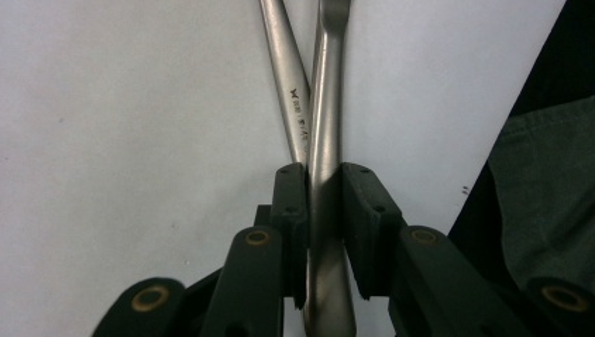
Measured from the camera, the spot at pixel (x=81, y=50) is 0.114 m away.
A string stretched from the spot at pixel (x=547, y=61) to the spot at pixel (x=420, y=160) would measure 0.117 m.
The spot at pixel (x=97, y=37) is at a depth of 0.115 m.
